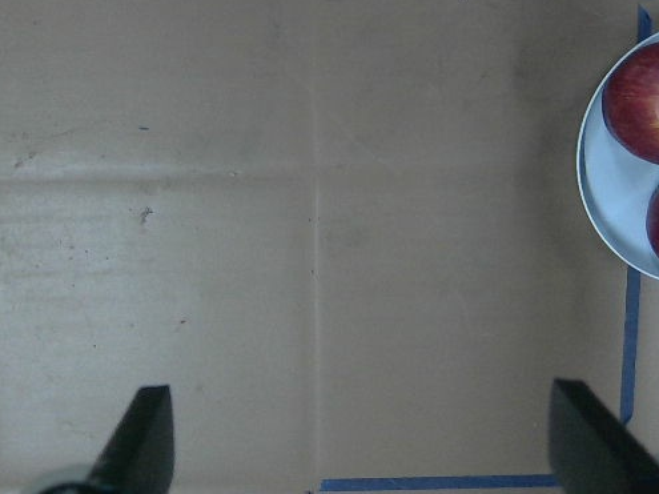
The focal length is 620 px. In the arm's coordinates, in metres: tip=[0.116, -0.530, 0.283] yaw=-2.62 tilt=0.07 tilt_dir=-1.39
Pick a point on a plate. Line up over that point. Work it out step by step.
Plate: at (618, 181)
Going straight down, the gripper lands at: (323, 241)
Offset right in the image ≈ 0.206 m
Offset up in the image ≈ 0.040 m
Image right, in the arm's axes = (cos(yaw), sin(yaw)) = (cos(-2.62), sin(-2.62)) = (-0.867, -0.498)
Image up, in the arm's axes = (-sin(yaw), cos(yaw)) = (0.498, -0.867)
Move = offset right × image right + offset up × image up = 0.206 × (-0.867, -0.498) + 0.040 × (0.498, -0.867) = (-0.159, -0.137) m
Goal = tip + move = (0.116, -0.530) + (-0.159, -0.137) = (-0.043, -0.667) m
Length of the move = √((-0.159)² + (-0.137)²) = 0.210 m
Already lined up (within 0.02 m)? 0.210 ≥ 0.02, so no
